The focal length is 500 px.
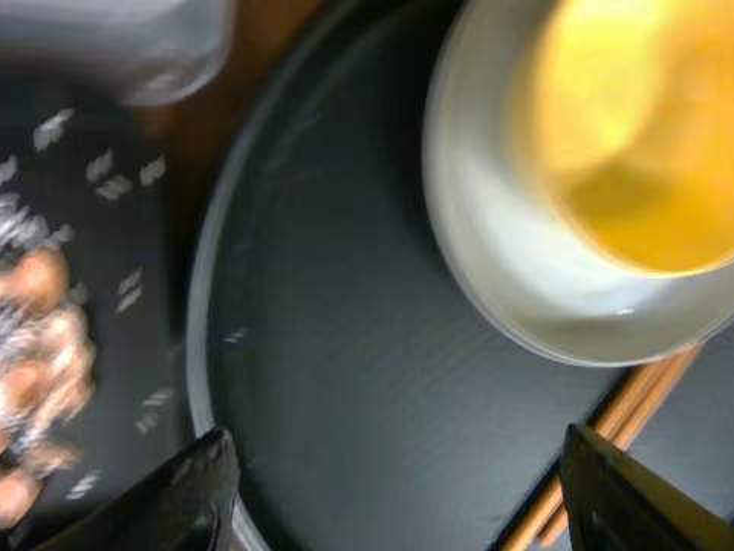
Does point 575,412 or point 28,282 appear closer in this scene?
point 28,282

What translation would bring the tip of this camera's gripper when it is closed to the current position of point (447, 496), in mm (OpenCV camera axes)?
(32, 71, 139)

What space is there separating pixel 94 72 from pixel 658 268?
0.688ft

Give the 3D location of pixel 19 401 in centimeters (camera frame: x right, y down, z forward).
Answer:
(-12.5, 4.6, 18.7)

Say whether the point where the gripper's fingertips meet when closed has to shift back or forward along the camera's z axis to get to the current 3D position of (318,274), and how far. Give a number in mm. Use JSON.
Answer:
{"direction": "forward", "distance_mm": 107}

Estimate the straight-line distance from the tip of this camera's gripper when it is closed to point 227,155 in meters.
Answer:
0.121

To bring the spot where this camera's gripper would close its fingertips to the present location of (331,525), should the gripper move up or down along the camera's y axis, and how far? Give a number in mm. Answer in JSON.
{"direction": "down", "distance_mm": 79}

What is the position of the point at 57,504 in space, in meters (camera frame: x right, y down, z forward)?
(-0.120, 0.089, 0.200)

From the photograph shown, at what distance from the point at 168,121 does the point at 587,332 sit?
19.7 cm

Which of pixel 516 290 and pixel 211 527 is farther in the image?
pixel 516 290

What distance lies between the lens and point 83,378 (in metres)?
0.190

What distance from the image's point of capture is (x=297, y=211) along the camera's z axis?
19.6cm

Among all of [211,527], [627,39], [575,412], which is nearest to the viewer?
[211,527]

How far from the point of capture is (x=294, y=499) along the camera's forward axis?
219mm

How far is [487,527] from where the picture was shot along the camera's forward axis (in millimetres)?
241

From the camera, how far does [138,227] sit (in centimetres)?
18.6

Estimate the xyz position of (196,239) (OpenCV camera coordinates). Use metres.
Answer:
(-0.059, -0.012, 0.177)

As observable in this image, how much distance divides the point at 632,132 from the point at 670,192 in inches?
1.24

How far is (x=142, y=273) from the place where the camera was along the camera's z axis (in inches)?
7.44

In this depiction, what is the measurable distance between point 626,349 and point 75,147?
0.781ft

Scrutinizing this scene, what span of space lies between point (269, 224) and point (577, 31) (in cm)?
14.6

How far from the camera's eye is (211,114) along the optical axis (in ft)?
0.608

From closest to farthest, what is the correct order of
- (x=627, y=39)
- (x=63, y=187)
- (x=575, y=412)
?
(x=63, y=187), (x=627, y=39), (x=575, y=412)

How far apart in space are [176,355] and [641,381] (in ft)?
0.703

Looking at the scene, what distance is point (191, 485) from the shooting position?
0.077 metres

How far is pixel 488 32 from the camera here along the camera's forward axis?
0.183m
